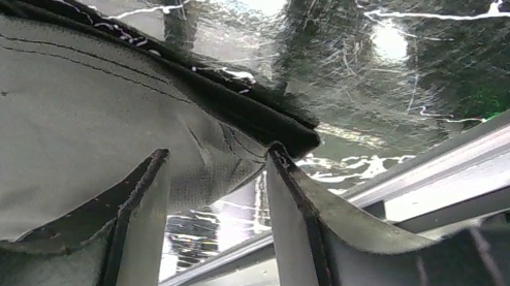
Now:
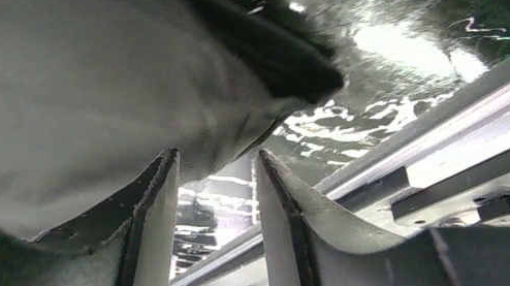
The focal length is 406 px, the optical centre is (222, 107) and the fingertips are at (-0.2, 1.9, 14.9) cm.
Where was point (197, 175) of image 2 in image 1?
[195, 204]
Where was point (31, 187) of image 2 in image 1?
[51, 200]
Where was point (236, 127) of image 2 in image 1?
[230, 168]
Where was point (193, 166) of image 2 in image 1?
[192, 197]
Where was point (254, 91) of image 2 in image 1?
[244, 144]
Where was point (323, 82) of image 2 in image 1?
[302, 141]
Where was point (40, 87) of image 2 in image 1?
[65, 129]
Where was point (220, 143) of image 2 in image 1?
[216, 179]
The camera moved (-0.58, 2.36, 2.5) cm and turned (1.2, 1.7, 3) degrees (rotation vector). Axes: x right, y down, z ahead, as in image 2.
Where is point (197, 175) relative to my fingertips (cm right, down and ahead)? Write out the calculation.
Same point in image 1: (195, 204)
Lens distortion: small
Corrected for the turn = (195, 204) rotated by (-1.2, -1.7, -3) degrees = (188, 215)
Disparity in y = 215 - 175 = 40 px
Pixels from centre = 215 - 107 = 108 px
Depth = (focal length × move down - pixels from centre × move ahead) / disparity = (406 × 2.36 - 108 × 2.5) / 40 = (958.16 - 270) / 40 = 688.16 / 40 = 17.2 cm
Right of the camera = (x - centre x) × depth / focal length = (197 - 222) × 17.2 / 406 = -1.1 cm
Down from the camera = (y - centre y) × depth / focal length = (175 - 107) × 17.2 / 406 = 2.9 cm
From the fingertips = (right, down, depth) - fingertips = (-1.1, 2.9, 17.2) - (-0.2, 1.9, 14.9) = (-0.9, 1.0, 2.3) cm
If I closed now, would that point be between the fingertips? no
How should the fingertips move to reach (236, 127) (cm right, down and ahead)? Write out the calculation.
Same point in image 1: (230, 168)
Lens distortion: small
Corrected for the turn = (230, 168) rotated by (-1.2, -1.7, -3) degrees = (221, 177)
Disparity in y = 177 - 127 = 50 px
Pixels from centre = 177 - 107 = 70 px
Depth = (focal length × move down - pixels from centre × move ahead) / disparity = (406 × 2.36 - 70 × 2.5) / 50 = (958.16 - 175) / 50 = 783.16 / 50 = 15.7 cm
Right of the camera = (x - centre x) × depth / focal length = (236 - 222) × 15.7 / 406 = 0.5 cm
Down from the camera = (y - centre y) × depth / focal length = (127 - 107) × 15.7 / 406 = 0.8 cm
From the fingertips = (right, down, depth) - fingertips = (0.5, 0.8, 15.7) - (-0.2, 1.9, 14.9) = (0.7, -1.1, 0.8) cm
If I closed now, would that point be between the fingertips? maybe
